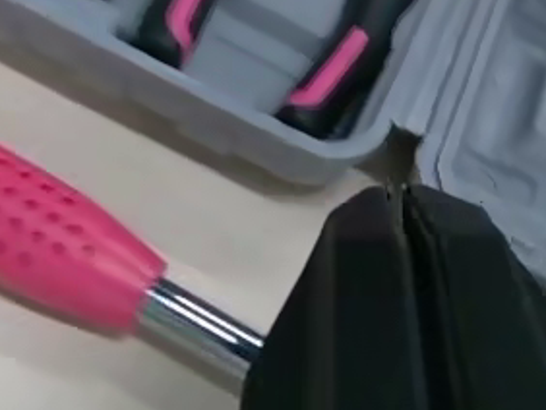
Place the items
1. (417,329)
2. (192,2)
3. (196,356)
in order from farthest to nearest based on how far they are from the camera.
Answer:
(192,2) → (196,356) → (417,329)

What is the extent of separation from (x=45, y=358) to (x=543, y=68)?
0.455 feet

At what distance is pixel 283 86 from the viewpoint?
17.2 centimetres

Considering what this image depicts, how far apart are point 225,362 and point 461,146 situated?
2.91 inches

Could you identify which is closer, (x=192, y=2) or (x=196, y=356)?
(x=196, y=356)

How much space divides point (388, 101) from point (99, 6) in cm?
6.6

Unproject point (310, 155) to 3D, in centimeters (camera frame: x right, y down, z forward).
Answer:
(0.8, -1.0, 15.2)

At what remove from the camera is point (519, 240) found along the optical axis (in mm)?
152

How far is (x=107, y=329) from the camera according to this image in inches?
5.57

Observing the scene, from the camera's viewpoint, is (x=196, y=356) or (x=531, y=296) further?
(x=196, y=356)

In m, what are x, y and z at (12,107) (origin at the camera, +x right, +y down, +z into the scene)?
(-0.052, -0.020, 0.157)

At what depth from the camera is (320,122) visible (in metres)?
0.163

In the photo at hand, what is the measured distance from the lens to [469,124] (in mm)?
176

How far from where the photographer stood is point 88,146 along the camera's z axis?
158 millimetres

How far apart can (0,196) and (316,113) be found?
0.065 meters

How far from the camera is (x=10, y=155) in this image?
14.5 cm

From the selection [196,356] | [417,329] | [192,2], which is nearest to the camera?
[417,329]

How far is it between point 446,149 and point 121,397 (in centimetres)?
8.1

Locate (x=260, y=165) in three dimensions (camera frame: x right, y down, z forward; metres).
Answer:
(-0.002, -0.008, 0.160)

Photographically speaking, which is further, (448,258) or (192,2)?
(192,2)

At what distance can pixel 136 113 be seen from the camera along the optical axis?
0.541ft

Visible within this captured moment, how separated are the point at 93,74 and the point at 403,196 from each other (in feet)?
0.306

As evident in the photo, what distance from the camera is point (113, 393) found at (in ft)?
0.452
